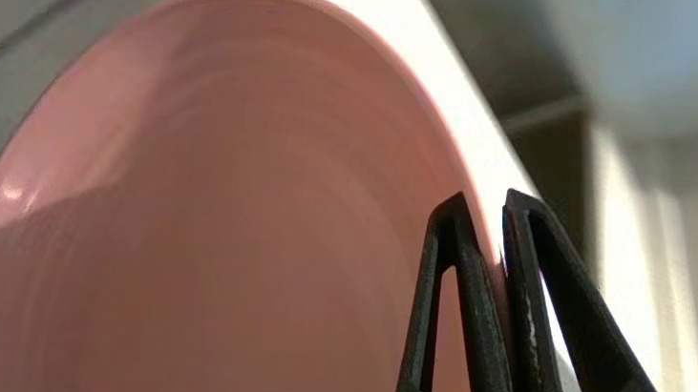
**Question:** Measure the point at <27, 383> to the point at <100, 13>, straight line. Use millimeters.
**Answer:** The distance is about 249 mm.

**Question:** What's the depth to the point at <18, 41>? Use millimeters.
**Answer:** I'd estimate 435 mm.

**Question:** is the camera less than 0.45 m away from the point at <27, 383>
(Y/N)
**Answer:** Y.

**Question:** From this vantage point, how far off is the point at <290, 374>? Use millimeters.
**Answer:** 177 mm.

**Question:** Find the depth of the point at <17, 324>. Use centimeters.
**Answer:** The depth is 21.8 cm.

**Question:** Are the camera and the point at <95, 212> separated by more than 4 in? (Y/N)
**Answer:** Y.

